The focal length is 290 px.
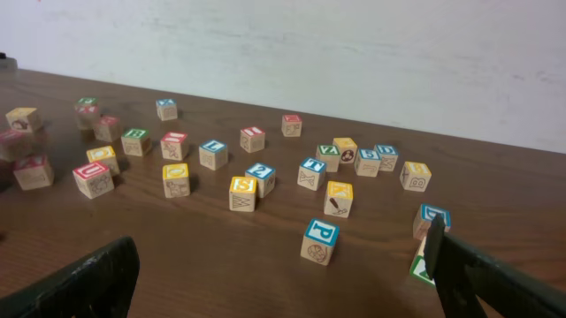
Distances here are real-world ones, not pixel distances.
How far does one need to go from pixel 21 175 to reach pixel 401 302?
0.439 m

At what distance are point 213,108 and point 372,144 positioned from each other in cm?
32.9

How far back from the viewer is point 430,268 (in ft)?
0.309

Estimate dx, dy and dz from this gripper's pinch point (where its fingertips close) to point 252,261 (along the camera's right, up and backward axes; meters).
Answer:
(-0.028, -0.071, -0.196)

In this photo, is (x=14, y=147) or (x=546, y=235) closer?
(x=546, y=235)

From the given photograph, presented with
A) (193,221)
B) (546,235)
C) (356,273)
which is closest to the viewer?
(356,273)

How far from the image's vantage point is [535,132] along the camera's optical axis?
1.800ft

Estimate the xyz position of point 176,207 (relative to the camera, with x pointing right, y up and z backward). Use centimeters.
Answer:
(-12.5, -6.0, -34.6)

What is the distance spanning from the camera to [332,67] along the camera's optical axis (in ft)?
1.846

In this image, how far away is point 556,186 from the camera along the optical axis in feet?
1.504

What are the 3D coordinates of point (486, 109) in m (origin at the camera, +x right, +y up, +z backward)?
(0.396, 0.092, -0.545)

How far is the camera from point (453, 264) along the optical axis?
0.271 feet

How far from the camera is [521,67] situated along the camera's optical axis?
0.500 m

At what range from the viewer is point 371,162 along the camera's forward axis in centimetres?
42.3

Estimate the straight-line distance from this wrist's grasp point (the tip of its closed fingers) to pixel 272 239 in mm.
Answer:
229

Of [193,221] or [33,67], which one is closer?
[193,221]

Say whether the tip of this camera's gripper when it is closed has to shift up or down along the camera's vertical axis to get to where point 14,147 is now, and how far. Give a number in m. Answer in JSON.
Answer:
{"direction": "up", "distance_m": 0.050}

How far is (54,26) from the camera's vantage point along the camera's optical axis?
2.109 feet

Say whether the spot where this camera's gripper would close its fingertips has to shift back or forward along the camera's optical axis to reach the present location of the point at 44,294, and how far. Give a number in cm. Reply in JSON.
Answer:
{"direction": "back", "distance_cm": 3.5}

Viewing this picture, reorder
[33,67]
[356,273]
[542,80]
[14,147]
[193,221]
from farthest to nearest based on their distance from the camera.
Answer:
1. [33,67]
2. [542,80]
3. [14,147]
4. [193,221]
5. [356,273]

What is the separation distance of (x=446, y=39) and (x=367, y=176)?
11.54 inches

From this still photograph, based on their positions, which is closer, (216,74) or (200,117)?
(200,117)

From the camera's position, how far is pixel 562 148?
555mm

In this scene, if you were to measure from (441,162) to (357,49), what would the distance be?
25.4 cm

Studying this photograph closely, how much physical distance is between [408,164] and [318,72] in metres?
0.263

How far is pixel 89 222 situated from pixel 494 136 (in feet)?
2.281

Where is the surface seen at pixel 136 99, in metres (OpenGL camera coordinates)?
(-0.307, 0.125, -0.611)
